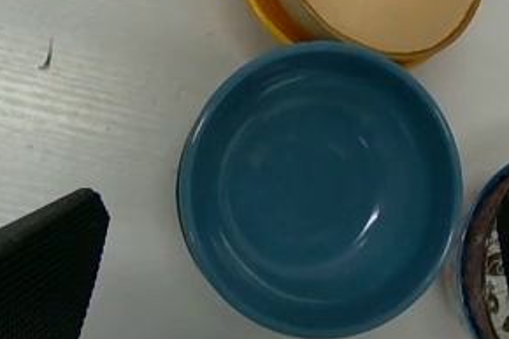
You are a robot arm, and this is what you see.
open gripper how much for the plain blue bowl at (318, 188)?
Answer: Just about 0.116 m.
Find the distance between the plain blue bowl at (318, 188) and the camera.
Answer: It's about 0.309 m away.
